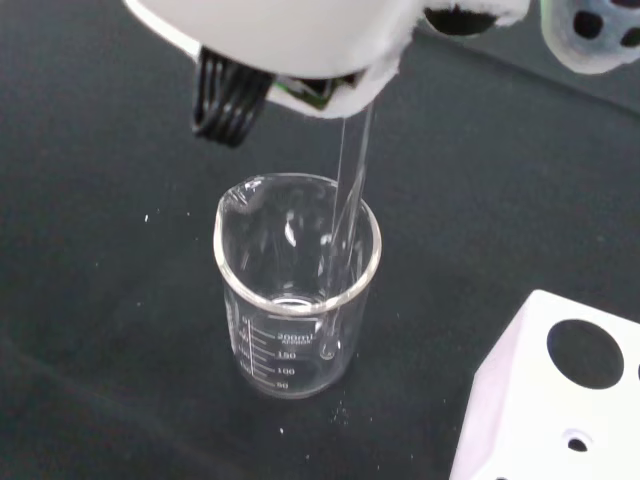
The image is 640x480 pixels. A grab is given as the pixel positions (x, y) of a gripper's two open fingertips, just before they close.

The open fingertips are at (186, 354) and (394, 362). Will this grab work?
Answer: No

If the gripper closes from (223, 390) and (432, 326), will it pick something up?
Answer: No

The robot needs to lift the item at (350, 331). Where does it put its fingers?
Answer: [[192, 268], [395, 277]]

